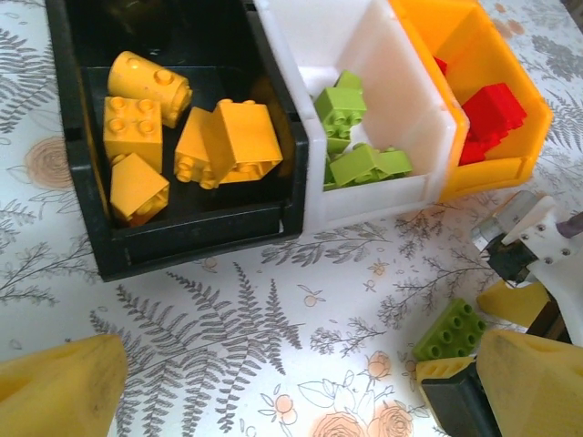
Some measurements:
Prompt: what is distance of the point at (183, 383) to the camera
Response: ~20.3 centimeters

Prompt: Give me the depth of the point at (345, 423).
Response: ~22.3 centimeters

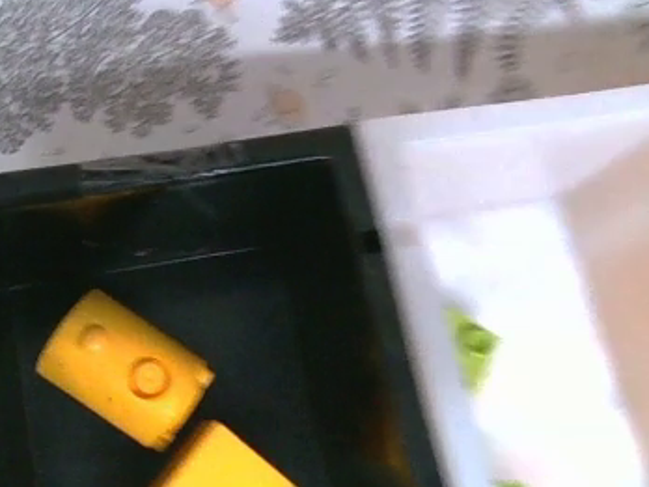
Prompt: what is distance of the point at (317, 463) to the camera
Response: ~25.2 centimeters

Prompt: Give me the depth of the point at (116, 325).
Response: ~22.1 centimeters

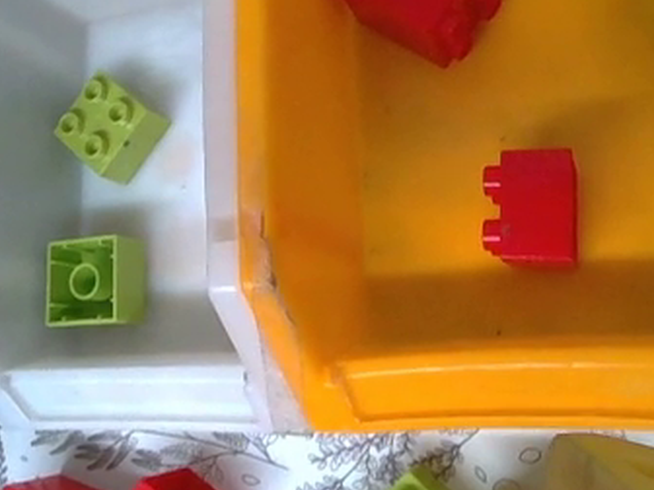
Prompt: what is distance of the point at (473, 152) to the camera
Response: ~25.5 centimeters

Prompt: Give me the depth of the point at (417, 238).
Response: ~25.8 centimeters

